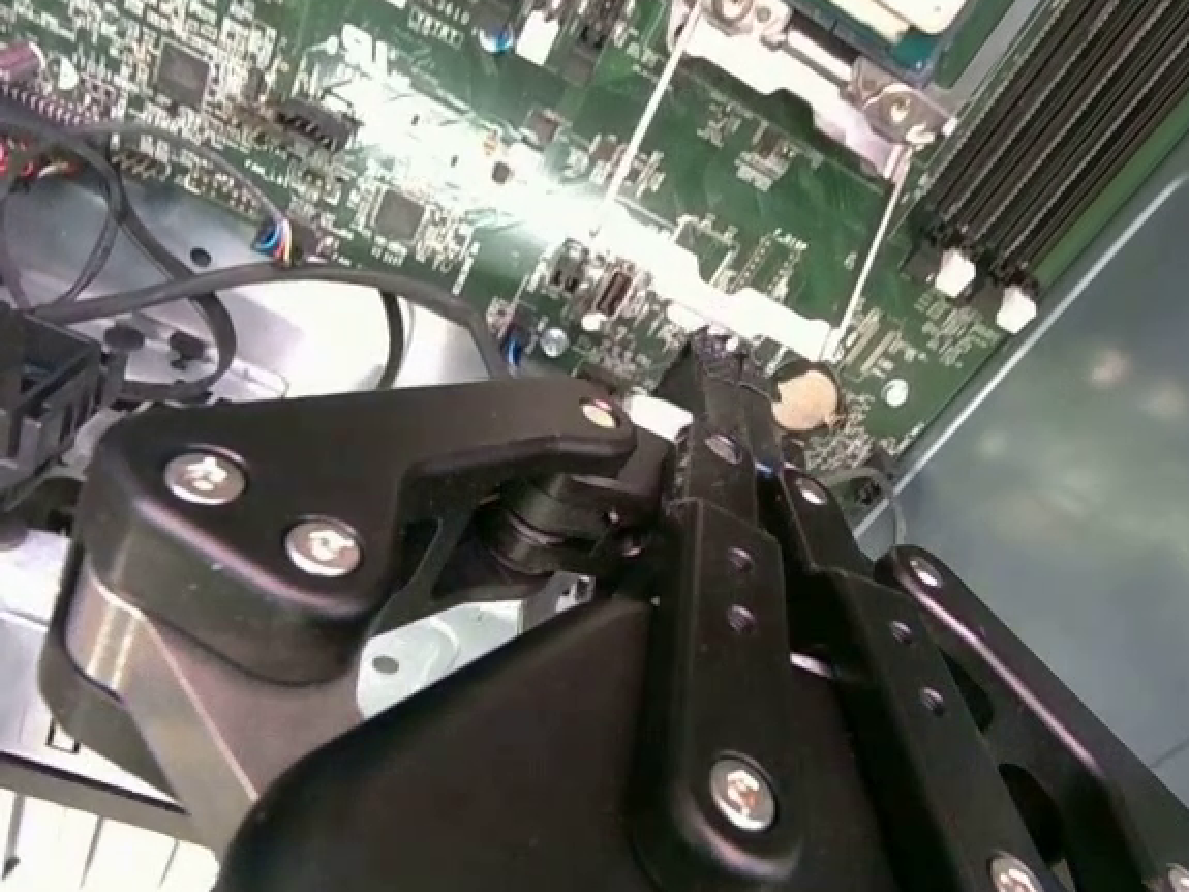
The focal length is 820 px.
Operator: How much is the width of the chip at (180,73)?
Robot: 1.2 cm.
